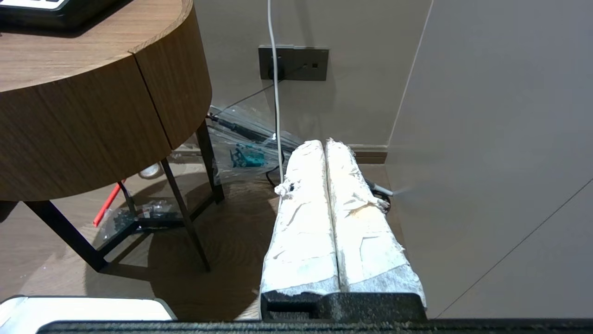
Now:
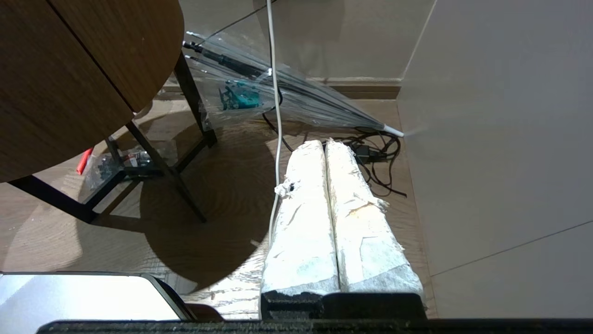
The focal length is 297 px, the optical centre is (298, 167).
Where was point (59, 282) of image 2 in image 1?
[77, 305]
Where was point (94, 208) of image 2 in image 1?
[105, 257]
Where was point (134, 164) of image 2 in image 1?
[147, 217]
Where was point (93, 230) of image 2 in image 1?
[101, 278]
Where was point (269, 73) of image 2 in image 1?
[273, 137]
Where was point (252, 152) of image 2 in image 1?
[256, 208]
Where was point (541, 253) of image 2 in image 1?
[509, 268]
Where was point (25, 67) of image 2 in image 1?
[113, 105]
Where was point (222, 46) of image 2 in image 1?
[235, 116]
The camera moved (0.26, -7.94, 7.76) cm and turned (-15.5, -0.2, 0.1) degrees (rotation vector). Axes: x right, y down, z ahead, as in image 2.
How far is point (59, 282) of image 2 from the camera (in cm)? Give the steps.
In image 1: (77, 305)
Lens distortion: small
With the camera's turn undone = (77, 305) rotated by (15.5, 0.2, -0.1) degrees = (97, 216)
Parallax in y = 216 − 282 = -66 px
Pixels from centre = 216 − 167 = 49 px
Depth = (focal length × move down − pixels from centre × move ahead) ÷ parallax = (297 × (-7.94) − 49 × 7.76) ÷ (-66) = (-2358.18 − 380.24) ÷ (-66) = -2738.42 ÷ (-66) = 41.5 cm
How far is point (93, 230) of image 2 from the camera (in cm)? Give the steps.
In image 1: (101, 278)
Lens distortion: small
With the camera's turn undone = (101, 278) rotated by (15.5, 0.2, -0.1) degrees = (114, 193)
Parallax in y = 193 − 230 = -37 px
Pixels from centre = 193 − 167 = 26 px
Depth = (focal length × move down − pixels from centre × move ahead) ÷ parallax = (297 × (-7.94) − 26 × 7.76) ÷ (-37) = (-2358.18 − 201.76) ÷ (-37) = -2559.94 ÷ (-37) = 69.2 cm
